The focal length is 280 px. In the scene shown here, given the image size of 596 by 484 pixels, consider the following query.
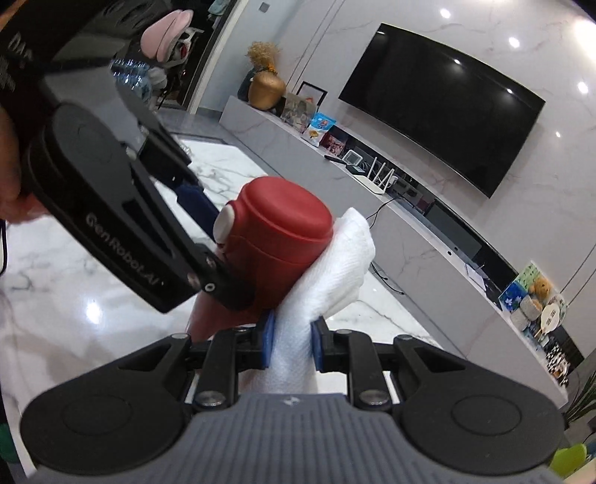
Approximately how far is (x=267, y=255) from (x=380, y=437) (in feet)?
0.359

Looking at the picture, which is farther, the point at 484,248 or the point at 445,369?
the point at 484,248

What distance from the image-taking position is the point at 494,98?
1044mm

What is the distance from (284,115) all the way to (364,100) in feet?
2.586

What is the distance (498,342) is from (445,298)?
385mm

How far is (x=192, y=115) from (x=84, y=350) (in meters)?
2.642

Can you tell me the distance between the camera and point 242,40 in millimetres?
2041

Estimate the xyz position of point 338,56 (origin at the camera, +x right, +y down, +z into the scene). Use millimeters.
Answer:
(349, -1495, 1745)

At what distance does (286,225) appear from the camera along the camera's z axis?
140mm

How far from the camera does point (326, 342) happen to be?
0.329 feet

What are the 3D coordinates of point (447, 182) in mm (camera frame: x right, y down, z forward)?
(896, -399, 1415)

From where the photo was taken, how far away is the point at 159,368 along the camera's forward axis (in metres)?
0.065

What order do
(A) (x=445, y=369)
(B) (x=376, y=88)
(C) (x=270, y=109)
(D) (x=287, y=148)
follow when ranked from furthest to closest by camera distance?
1. (C) (x=270, y=109)
2. (D) (x=287, y=148)
3. (B) (x=376, y=88)
4. (A) (x=445, y=369)

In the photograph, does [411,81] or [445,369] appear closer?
[445,369]

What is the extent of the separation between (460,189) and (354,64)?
1176 mm

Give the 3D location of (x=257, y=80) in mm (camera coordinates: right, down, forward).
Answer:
(-296, -1430, 2018)

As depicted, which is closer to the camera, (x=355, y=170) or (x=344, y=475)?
(x=344, y=475)

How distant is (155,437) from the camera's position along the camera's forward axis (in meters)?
0.040

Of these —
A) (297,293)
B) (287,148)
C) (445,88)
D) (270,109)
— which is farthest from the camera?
(270,109)

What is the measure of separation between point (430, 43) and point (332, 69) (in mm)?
820

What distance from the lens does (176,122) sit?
1.973m

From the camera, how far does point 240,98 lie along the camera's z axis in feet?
7.464

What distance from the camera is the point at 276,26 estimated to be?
6.713 feet
